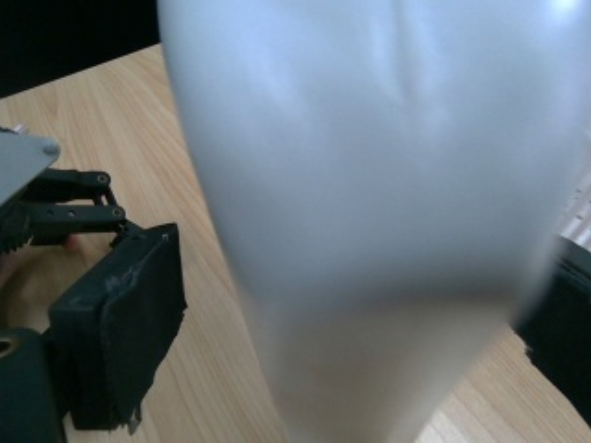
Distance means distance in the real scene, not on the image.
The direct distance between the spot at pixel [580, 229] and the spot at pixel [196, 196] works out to 23.9 centimeters.
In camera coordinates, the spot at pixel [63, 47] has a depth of 104.5 centimeters.
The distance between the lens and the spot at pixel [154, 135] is 35.1 centimeters.
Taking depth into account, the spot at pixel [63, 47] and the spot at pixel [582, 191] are 121.5 centimeters apart.
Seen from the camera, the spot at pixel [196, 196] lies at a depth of 29.9 centimeters.
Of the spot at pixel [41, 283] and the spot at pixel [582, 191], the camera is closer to the spot at pixel [582, 191].
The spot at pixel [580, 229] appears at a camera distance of 18.9 centimeters.
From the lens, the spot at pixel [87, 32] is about 106.0 centimeters away.
